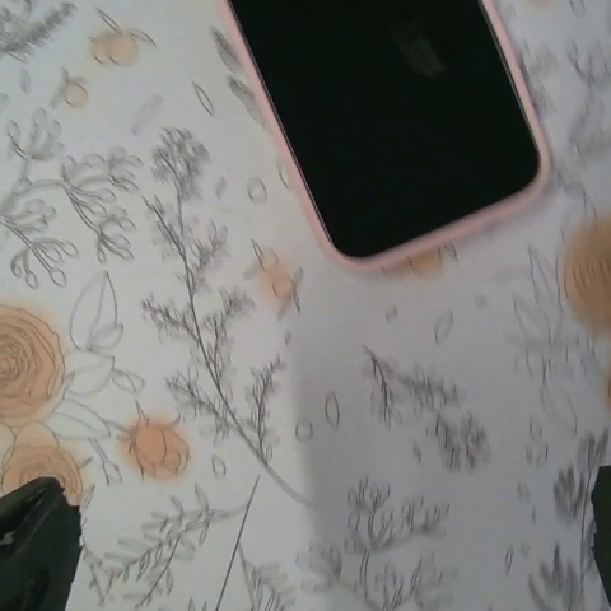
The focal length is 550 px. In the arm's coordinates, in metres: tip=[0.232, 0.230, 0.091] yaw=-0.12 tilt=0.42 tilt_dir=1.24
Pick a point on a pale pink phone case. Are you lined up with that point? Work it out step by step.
Pale pink phone case: pixel (513, 204)
Spot straight below the gripper: (318, 406)
Gap right in the image ≈ 0.064 m
Gap up in the image ≈ 0.065 m
Image right, in the arm's axes = (cos(yaw), sin(yaw)) = (cos(-0.12), sin(-0.12)) = (0.993, -0.120)
Image up, in the arm's axes = (-sin(yaw), cos(yaw)) = (0.120, 0.993)
Move = gap right × image right + gap up × image up = 0.064 × (0.993, -0.120) + 0.065 × (0.120, 0.993) = (0.071, 0.057) m
New position = tip + move = (0.232, 0.230) + (0.071, 0.057) = (0.303, 0.287) m
Distance to move = √(0.071² + 0.057²) = 0.091 m
Lined up (within 0.02 m)? 0.091 ≥ 0.02, so no
